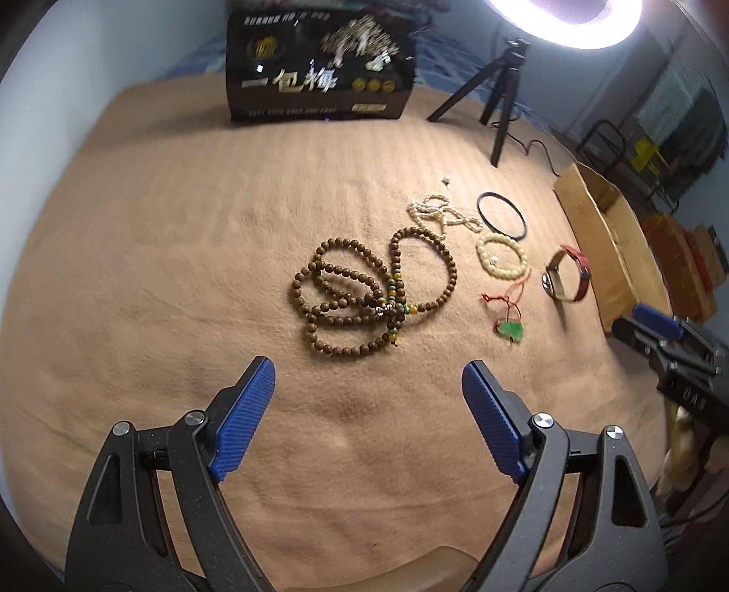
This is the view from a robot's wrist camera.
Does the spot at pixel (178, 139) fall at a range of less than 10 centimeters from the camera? no
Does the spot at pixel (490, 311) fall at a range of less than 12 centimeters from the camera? no
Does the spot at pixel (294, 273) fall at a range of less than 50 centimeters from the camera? yes
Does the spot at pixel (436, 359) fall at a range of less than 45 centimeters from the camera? yes
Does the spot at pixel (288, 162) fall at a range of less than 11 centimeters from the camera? no
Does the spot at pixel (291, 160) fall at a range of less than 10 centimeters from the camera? no
